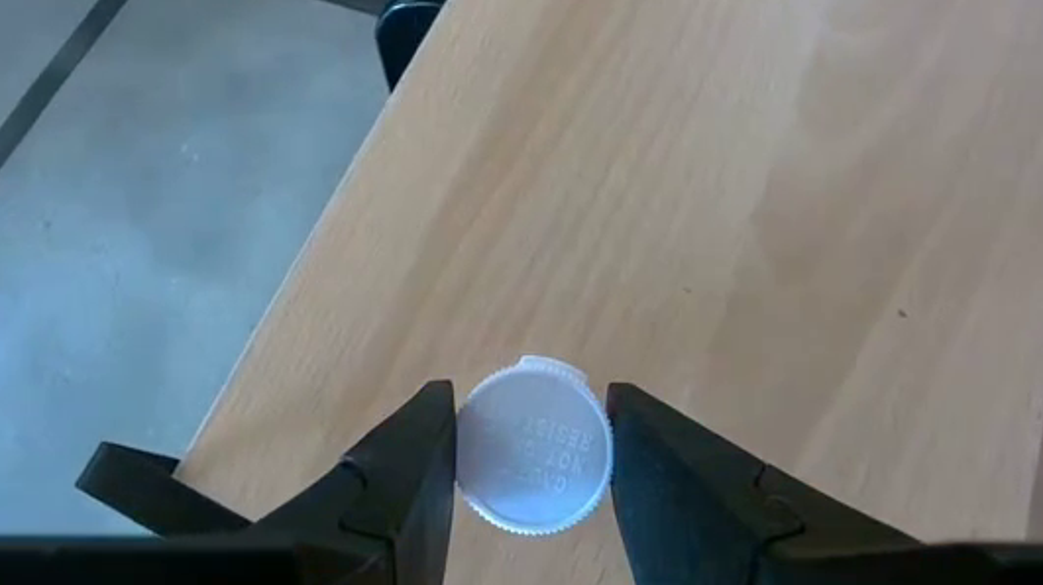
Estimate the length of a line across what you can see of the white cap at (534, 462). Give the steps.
Physical span ~ 2.7 cm
Edge pixels: (534, 356), (534, 534)
Span in the image = 534 - 356 = 178 px
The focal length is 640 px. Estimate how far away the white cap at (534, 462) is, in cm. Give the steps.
Depth = focal length * physical span / span in the image = 640 * 2.7 / 178 = 9.7 cm
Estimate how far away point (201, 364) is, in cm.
122.4
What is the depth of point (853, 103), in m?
0.182
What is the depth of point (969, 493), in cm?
14.5
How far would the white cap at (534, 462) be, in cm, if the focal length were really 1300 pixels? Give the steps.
Depth = focal length * physical span / span in the image = 1300 * 2.7 / 178 = 19.7 cm
